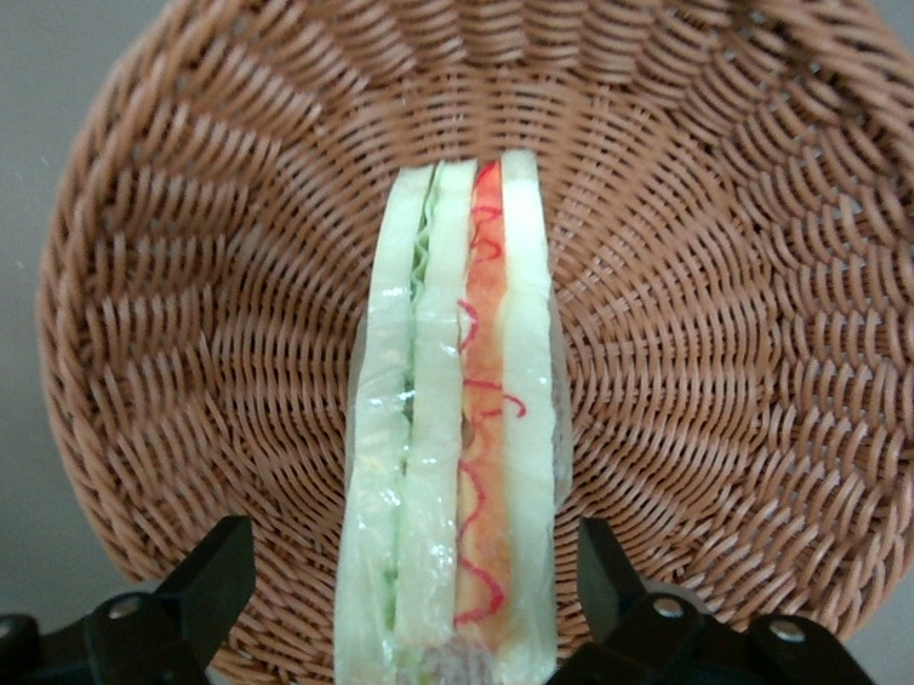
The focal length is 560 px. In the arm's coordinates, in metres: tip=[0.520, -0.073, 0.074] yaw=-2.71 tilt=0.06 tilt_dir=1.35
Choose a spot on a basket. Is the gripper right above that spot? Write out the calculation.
Basket: pixel (721, 143)
Where the gripper would land: (419, 527)
Error right in the picture: about 0.101 m
Error up in the picture: about 0.113 m
Picture right, in the arm's axes = (cos(yaw), sin(yaw)) = (cos(-2.71), sin(-2.71)) = (-0.908, -0.418)
Picture up, in the arm's axes = (-sin(yaw), cos(yaw)) = (0.418, -0.908)
Move = error right * picture right + error up * picture up = 0.101 * (-0.908, -0.418) + 0.113 * (0.418, -0.908) = (-0.044, -0.145) m
New position = tip + move = (0.520, -0.073) + (-0.044, -0.145) = (0.476, -0.218) m
Length of the move = sqrt((-0.044)^2 + (-0.145)^2) = 0.152 m
Lined up (within 0.02 m)? 0.152 >= 0.02, so no
